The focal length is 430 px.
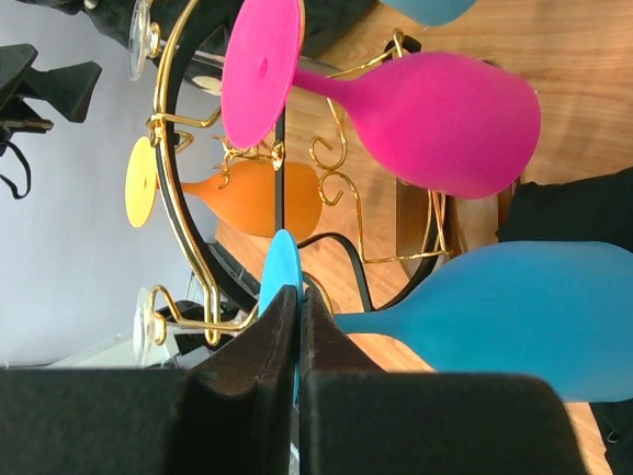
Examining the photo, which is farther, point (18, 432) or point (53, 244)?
point (53, 244)

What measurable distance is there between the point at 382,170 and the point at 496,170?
26.8cm

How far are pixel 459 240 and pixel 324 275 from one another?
0.228 metres

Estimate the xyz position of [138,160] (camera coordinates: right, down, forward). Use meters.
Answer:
(-0.150, -0.065, 0.360)

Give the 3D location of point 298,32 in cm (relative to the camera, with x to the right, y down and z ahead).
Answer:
(-0.7, -7.9, 16.4)

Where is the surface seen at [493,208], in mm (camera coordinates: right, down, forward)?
(156, -25, 375)

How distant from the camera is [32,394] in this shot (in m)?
0.033

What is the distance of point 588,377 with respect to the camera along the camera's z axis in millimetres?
177

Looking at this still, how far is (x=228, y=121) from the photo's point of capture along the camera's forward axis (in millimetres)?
212

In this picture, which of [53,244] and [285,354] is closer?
[285,354]

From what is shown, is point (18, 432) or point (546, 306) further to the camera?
point (546, 306)

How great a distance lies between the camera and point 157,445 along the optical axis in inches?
1.18

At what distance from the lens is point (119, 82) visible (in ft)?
2.514

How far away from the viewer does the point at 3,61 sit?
1.331ft

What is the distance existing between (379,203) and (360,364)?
1.449 feet

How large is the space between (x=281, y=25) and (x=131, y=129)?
2.371ft

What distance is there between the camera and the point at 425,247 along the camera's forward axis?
398mm

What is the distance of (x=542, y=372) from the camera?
0.168 m

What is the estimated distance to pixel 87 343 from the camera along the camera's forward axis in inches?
35.60

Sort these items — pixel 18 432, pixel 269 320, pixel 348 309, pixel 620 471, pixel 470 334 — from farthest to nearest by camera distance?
pixel 348 309 > pixel 620 471 > pixel 470 334 > pixel 269 320 > pixel 18 432

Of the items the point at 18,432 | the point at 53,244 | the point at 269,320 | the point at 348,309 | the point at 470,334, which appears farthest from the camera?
the point at 53,244

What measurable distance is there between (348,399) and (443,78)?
0.709 feet

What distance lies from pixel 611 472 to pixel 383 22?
0.511 metres
